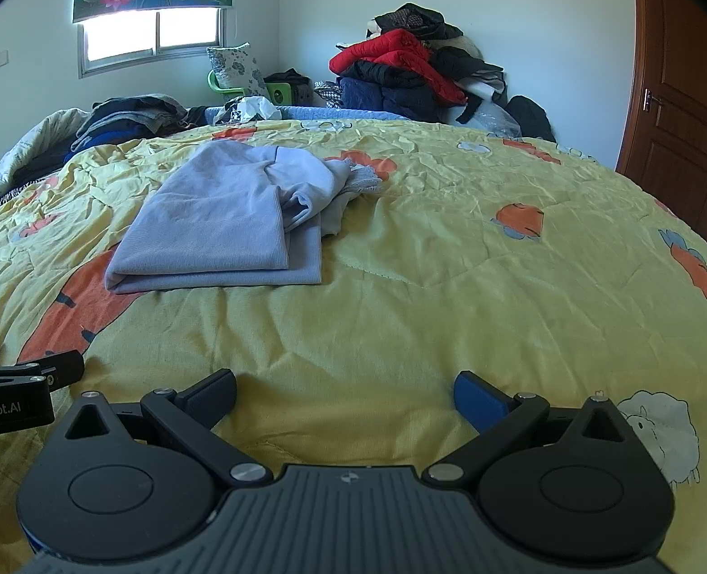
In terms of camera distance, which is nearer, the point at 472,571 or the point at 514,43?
the point at 472,571

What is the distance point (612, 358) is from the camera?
140mm

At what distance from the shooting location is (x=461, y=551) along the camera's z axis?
36 mm

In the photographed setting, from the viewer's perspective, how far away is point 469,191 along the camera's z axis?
1.046 ft

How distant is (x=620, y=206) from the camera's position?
340 mm

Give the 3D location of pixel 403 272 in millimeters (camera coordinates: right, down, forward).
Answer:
(30, -9, 202)

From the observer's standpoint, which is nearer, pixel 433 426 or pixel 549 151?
pixel 433 426

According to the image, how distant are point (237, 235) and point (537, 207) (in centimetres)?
28.0

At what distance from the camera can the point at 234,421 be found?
0.125 metres

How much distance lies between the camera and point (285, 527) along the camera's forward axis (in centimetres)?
4.1

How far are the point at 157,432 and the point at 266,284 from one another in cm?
12.4

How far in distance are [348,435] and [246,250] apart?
0.124 meters

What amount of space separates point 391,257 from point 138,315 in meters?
0.163

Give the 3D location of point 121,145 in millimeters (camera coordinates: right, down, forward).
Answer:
(-479, -297, 532)

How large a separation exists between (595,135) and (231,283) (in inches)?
81.49

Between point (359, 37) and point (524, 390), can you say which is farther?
point (359, 37)

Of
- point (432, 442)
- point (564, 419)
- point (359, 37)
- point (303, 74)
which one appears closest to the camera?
point (564, 419)

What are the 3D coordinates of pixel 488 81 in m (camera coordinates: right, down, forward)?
(0.696, -1.058, 1.397)

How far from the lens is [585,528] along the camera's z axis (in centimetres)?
3.4

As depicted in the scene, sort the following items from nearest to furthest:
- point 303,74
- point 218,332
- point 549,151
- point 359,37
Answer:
point 218,332
point 549,151
point 359,37
point 303,74

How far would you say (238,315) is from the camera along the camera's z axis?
172 mm

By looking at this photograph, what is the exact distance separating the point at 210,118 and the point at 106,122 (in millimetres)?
460

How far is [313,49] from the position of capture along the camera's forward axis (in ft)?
6.871
